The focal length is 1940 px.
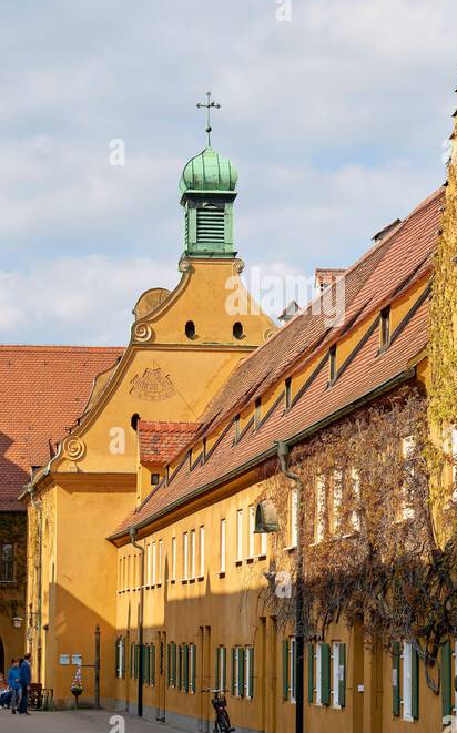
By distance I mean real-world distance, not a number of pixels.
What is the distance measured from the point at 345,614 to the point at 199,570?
1831cm

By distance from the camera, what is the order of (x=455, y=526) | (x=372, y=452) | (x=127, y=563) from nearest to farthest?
1. (x=455, y=526)
2. (x=372, y=452)
3. (x=127, y=563)

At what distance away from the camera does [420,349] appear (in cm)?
2626

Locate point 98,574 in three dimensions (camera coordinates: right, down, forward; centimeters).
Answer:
(-461, 738, 6880)

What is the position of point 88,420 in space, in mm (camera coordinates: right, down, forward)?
(-4951, 1919, 68571)

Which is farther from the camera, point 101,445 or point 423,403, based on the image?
point 101,445

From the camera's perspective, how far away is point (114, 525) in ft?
227

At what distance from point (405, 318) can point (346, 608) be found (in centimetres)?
481

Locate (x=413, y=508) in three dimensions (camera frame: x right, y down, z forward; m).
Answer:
(2.43, 1.87, 25.44)

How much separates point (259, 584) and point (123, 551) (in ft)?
95.5

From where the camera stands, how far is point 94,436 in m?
68.7

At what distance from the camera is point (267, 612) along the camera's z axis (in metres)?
37.5

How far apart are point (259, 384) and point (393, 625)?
2187 centimetres

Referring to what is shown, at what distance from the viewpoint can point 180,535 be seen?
5163 cm

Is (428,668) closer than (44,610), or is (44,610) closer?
(428,668)

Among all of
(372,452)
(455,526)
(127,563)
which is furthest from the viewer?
(127,563)

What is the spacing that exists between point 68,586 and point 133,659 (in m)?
7.33

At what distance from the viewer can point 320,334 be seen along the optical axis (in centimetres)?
4061

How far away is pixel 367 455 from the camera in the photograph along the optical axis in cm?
2812

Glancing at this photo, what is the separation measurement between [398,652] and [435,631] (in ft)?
7.07

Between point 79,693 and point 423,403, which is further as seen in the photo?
point 79,693

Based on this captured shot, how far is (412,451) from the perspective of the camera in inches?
1022

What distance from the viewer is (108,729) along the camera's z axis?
1989 inches
